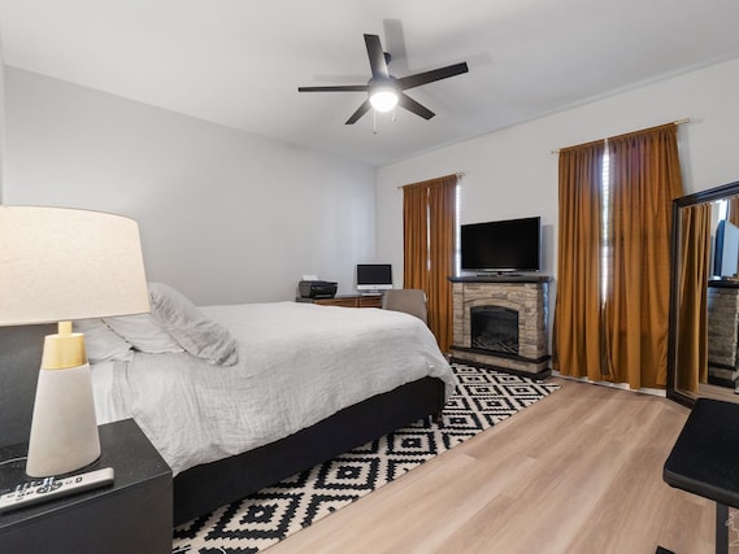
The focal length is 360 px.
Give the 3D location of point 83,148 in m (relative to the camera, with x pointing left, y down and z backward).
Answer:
(2.55, -1.15, -3.33)

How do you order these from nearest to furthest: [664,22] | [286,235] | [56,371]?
[56,371] < [664,22] < [286,235]

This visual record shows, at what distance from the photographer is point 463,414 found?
2783 millimetres

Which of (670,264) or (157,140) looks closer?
(670,264)

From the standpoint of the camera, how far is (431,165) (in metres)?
5.00

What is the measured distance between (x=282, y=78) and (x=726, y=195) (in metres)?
3.61

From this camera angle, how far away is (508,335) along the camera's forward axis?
3.98 metres

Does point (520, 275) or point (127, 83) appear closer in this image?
point (127, 83)

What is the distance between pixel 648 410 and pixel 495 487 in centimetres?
183

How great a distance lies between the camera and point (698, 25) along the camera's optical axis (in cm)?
241

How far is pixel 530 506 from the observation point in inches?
67.2

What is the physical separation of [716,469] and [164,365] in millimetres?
2005

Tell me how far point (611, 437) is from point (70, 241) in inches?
118

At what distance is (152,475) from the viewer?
93cm

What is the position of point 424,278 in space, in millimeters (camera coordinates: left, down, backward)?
(-774, 20, -5008)

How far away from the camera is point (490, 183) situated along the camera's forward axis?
14.2 feet

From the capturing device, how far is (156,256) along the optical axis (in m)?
3.69

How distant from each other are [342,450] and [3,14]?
3528 millimetres

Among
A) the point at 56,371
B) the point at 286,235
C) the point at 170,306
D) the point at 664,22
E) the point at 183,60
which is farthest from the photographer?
the point at 286,235

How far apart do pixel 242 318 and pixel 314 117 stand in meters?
2.40

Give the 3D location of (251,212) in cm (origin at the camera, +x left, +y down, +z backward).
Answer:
(141, -78, -436)

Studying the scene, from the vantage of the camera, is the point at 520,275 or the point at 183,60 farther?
the point at 520,275

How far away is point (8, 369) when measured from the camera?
110 cm
